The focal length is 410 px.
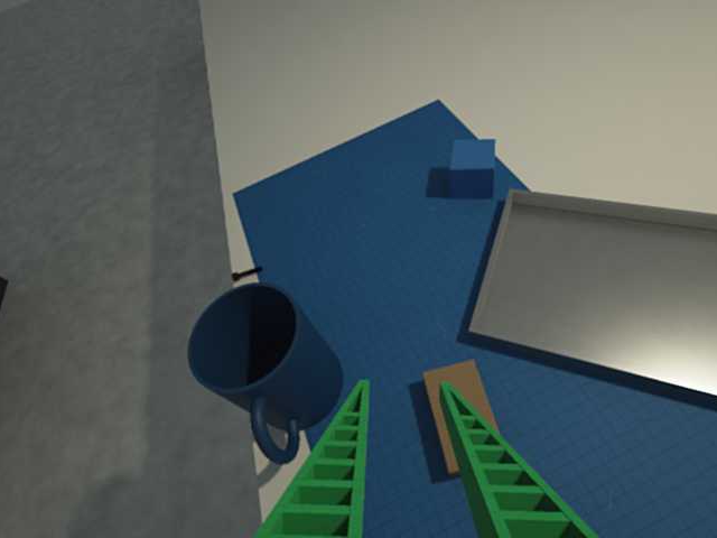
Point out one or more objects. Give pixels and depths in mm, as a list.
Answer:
- bolt (244,274): 468 mm
- mug (253,350): 377 mm
- block (472,168): 422 mm
- tray (667,303): 340 mm

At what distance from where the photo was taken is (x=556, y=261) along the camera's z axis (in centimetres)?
38.7

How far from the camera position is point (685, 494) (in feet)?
0.888

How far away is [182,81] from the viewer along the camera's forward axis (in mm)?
2119

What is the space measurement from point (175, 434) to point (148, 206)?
92.2 centimetres

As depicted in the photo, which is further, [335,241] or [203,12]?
[203,12]

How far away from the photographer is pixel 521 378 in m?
0.339

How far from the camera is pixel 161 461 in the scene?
1023mm

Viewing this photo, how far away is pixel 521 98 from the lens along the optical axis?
0.533 m

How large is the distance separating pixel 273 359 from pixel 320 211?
192 millimetres

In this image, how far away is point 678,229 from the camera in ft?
1.228

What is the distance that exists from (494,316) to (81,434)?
1.208 metres

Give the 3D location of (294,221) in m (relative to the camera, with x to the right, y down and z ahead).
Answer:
(-0.078, -0.059, 0.506)

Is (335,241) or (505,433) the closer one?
(505,433)

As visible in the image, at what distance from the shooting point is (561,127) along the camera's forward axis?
1.597ft

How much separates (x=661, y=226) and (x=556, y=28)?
0.388 metres

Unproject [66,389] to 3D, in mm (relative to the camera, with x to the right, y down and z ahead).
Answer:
(-838, 347, 1214)
